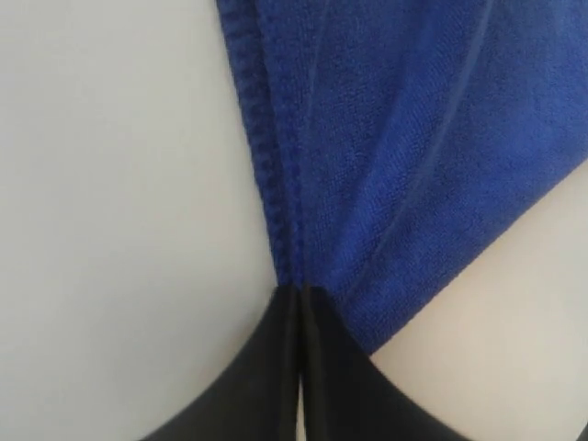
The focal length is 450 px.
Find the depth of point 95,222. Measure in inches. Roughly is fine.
4 in

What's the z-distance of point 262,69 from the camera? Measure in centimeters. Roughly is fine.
12 cm

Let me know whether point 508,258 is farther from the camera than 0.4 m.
nope

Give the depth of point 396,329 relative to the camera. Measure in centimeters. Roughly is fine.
15 cm

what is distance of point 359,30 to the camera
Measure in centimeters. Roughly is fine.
13 cm

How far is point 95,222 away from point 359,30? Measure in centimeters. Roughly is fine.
9 cm

